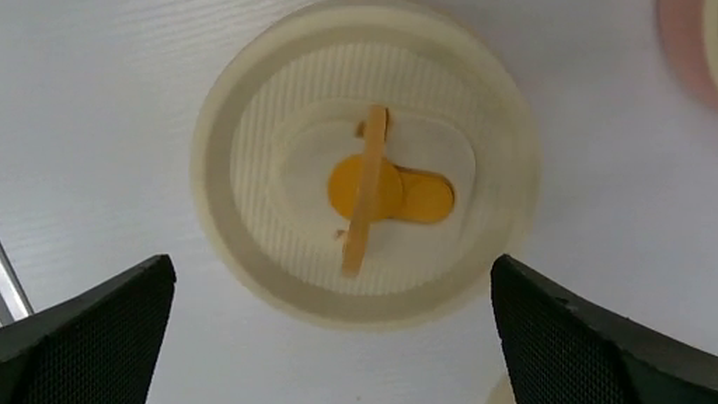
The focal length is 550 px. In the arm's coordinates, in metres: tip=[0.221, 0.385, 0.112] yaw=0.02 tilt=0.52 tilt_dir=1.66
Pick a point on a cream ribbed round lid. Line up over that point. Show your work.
Cream ribbed round lid: at (283, 115)
Going straight down, the gripper lands at: (333, 212)
Error right in the image: about -0.016 m
Error up in the image: about 0.031 m
Image right, in the arm's axes = (cos(yaw), sin(yaw)) = (cos(0.02), sin(0.02)) = (1.000, 0.020)
Image up, in the arm's axes = (-sin(yaw), cos(yaw)) = (-0.020, 1.000)
Move = error right * image right + error up * image up = -0.016 * (1.000, 0.020) + 0.031 * (-0.020, 1.000) = (-0.017, 0.031) m
Goal = tip + move = (0.221, 0.385) + (-0.017, 0.031) = (0.204, 0.416) m
Distance to move = sqrt((-0.017)^2 + 0.031^2) = 0.035 m
Lined up already (within 0.02 m)? 0.035 >= 0.02, so no
